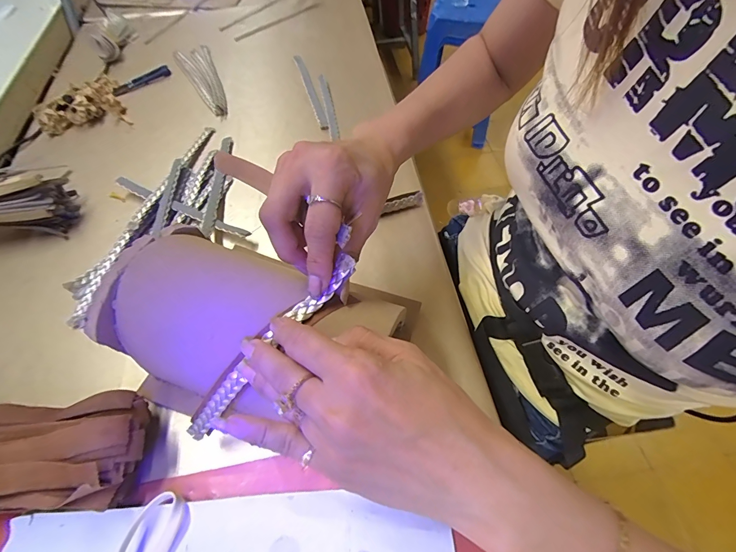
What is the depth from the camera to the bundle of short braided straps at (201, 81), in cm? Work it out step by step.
Opposite edges: (194, 48), (220, 118)
Physical size across the view ≈ 11.5 cm
Size in the image = √((220 − 194)² + (118 − 48)²) = 75 px
Focal length ≈ 360 px
Depth = focal length × physical size ÷ size in the image = 360 × 11.5 ÷ 75 = 55.2 cm
